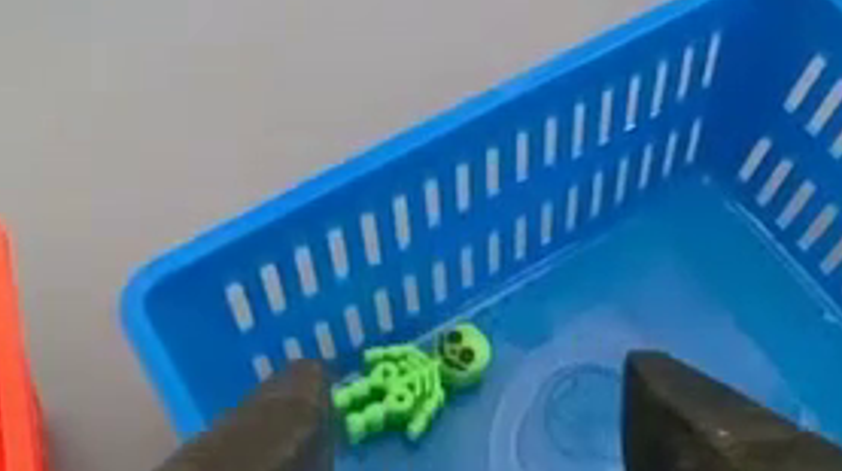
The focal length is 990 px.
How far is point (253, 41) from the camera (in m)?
0.269
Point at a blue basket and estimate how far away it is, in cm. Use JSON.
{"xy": [731, 192], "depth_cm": 23.5}
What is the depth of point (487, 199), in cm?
20.1
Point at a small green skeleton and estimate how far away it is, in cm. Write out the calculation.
Pixel: (393, 399)
Edge pixels: (404, 345), (426, 431)
Span in pixels = √((426 − 404)² + (431 − 345)²) = 89 px
Actual span ≈ 1.8 cm
Depth = focal length × actual span / span in pixels = 990 × 1.8 / 89 = 20.0 cm
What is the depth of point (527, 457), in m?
0.205
